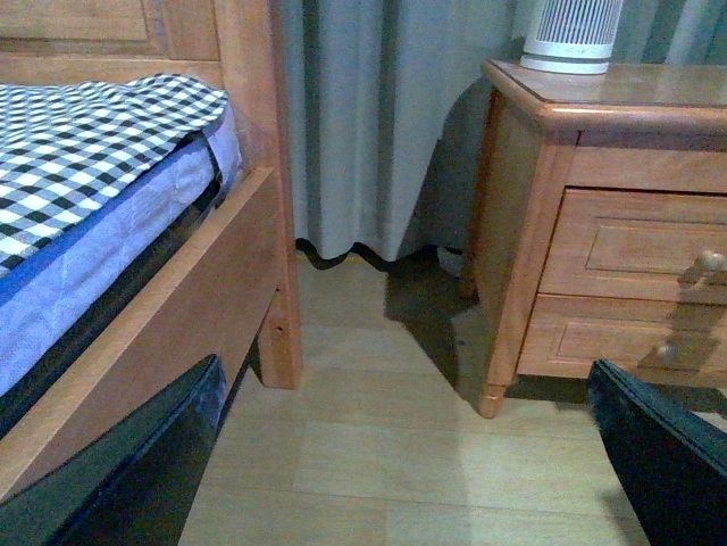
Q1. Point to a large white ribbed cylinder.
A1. (x=575, y=34)

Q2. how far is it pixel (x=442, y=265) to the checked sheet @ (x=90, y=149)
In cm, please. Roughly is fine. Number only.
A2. 88

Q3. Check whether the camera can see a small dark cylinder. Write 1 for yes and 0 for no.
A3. 0

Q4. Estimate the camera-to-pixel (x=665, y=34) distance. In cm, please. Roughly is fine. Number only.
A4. 78

